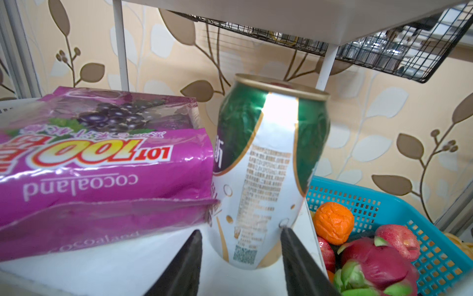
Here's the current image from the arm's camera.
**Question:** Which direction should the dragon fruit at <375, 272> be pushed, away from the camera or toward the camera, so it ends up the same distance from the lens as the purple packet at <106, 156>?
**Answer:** toward the camera

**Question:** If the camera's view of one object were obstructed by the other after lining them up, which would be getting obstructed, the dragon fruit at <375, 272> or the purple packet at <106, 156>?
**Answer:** the dragon fruit

